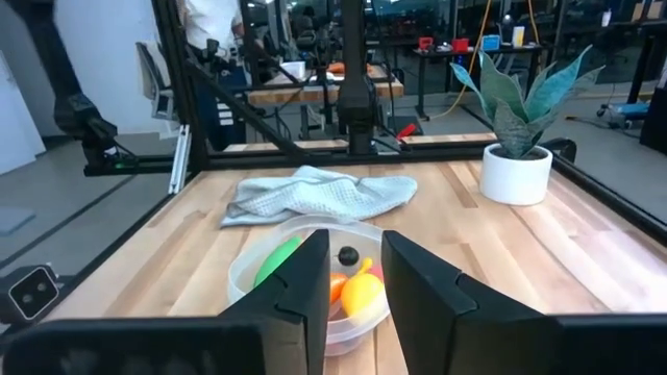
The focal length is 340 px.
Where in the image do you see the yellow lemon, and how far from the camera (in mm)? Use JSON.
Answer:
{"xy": [363, 294], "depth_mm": 316}

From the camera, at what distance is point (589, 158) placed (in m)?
2.795

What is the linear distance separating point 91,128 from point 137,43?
3315 mm

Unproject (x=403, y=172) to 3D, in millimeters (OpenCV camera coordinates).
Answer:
(146, -30, 679)

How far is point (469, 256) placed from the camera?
42.1cm

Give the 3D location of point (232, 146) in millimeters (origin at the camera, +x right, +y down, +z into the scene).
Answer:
(-261, -110, 906)

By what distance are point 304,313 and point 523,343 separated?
35 millimetres

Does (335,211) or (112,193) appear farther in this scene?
(112,193)

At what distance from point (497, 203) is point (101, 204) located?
3.075 meters

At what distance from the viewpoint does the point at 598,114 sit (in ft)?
11.741

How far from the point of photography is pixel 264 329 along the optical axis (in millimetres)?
38

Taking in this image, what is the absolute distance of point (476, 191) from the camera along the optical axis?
57.9cm

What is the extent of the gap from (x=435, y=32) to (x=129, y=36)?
11.278 feet

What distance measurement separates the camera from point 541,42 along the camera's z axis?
11.652 feet

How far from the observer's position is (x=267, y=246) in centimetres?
40.1

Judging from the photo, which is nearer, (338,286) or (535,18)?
(338,286)

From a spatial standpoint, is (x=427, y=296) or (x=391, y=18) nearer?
(x=427, y=296)

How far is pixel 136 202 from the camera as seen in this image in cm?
273.2
